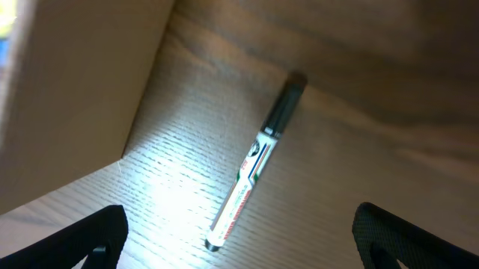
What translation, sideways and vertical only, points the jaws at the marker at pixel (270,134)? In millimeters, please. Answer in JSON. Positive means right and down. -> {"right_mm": 22, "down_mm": -2}
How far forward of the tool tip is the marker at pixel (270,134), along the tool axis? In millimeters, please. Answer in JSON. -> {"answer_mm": 78}
